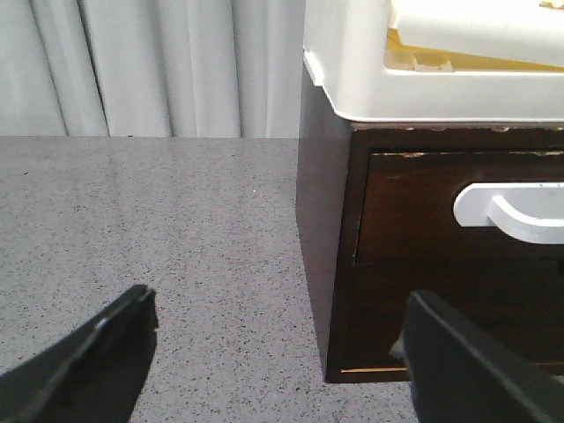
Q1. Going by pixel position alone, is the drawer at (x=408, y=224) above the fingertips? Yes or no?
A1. yes

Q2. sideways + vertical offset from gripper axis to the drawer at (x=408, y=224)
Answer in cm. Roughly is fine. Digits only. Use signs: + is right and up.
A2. 8, -4

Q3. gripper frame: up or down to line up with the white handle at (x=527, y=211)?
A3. down

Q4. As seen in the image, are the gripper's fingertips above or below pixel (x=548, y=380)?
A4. above

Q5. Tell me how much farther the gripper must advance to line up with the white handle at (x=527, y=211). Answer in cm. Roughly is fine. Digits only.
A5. 14

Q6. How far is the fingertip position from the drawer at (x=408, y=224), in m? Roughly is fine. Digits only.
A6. 0.17

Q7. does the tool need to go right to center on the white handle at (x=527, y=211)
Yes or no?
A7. yes

